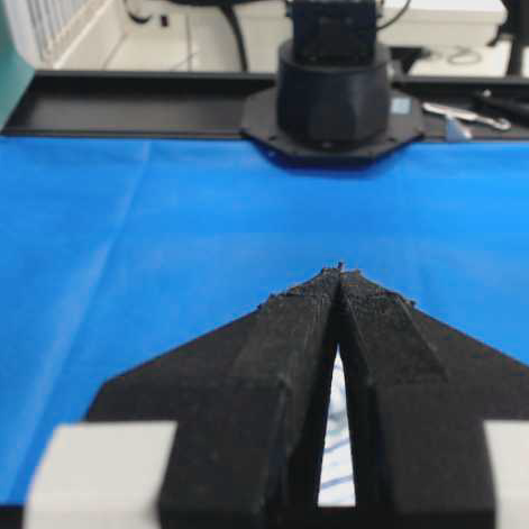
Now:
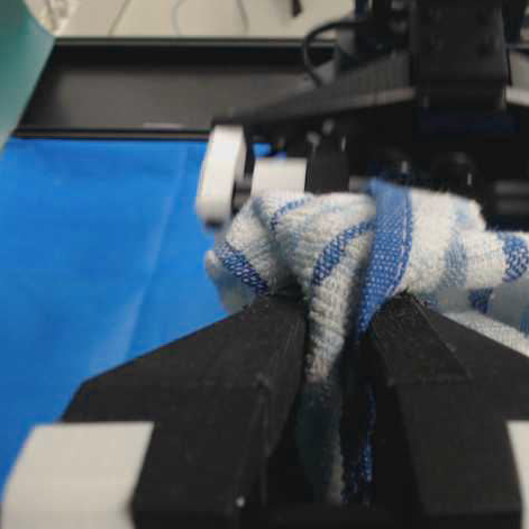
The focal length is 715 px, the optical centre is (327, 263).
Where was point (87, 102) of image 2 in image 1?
[63, 115]
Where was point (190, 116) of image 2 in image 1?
[153, 125]
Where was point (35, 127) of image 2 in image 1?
[17, 129]
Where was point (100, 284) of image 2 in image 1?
[75, 234]
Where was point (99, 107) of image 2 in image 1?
[73, 118]
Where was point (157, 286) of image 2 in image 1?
[124, 236]
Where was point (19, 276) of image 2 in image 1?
[4, 229]
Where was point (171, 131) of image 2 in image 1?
[137, 134]
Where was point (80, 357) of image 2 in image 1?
[57, 281]
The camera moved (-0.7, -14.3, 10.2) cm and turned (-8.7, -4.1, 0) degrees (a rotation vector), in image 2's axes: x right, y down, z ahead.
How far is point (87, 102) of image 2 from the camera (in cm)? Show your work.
In image 1: (63, 115)
Lens distortion: small
Corrected for the turn = (63, 115) rotated by (8.7, 4.1, 0) degrees = (110, 2)
Disparity in y = 2 − 102 = -100 px
Pixels from centre = 2 − 263 = -261 px
Depth = (focal length × move down − pixels from centre × move ahead) ÷ disparity = (715 × (-14.3) − (-261) × 10.2) ÷ (-100) = (-10224.5 − (-2662.2)) ÷ (-100) = -7562.3 ÷ (-100) = 75.6 cm
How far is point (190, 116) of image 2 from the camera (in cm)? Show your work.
In image 1: (153, 125)
Lens distortion: small
Corrected for the turn = (153, 125) rotated by (8.7, 4.1, 0) degrees = (200, 11)
Disparity in y = 11 − 116 = -105 px
Pixels from centre = 11 − 263 = -252 px
Depth = (focal length × move down − pixels from centre × move ahead) ÷ disparity = (715 × (-14.3) − (-252) × 10.2) ÷ (-105) = (-10224.5 − (-2570.4)) ÷ (-105) = -7654.1 ÷ (-105) = 72.9 cm
